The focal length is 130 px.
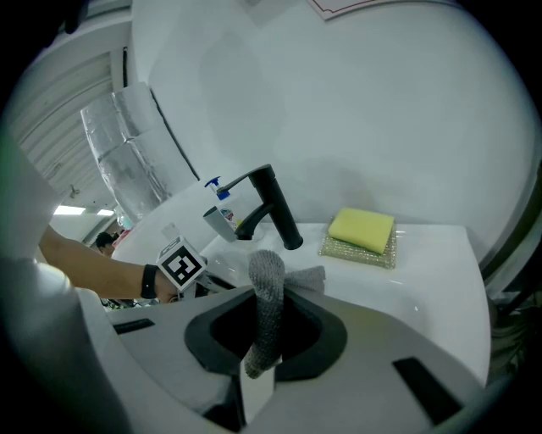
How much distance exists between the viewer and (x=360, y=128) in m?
0.152

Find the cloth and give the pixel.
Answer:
(268, 292)

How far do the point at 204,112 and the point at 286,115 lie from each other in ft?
0.917

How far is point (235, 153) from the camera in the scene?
0.339m

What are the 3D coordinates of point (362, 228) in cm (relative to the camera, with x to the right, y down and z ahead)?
(14.3, 1.6, 17.6)

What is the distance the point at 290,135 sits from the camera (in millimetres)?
225

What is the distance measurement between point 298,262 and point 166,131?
0.754 meters

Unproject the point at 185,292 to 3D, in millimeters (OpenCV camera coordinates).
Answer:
(-150, 129, 179)

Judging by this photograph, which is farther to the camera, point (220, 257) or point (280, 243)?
point (220, 257)

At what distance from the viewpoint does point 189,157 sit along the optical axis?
1.621ft

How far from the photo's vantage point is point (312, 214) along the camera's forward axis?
0.311 meters

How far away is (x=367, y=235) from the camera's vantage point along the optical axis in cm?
16.6

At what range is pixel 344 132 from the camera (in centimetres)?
17.1

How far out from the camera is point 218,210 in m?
0.331

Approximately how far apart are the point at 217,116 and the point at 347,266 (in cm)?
46.9

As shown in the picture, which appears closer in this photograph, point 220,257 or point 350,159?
point 350,159

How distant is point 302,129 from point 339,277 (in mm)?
267

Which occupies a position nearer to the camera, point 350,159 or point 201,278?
point 350,159
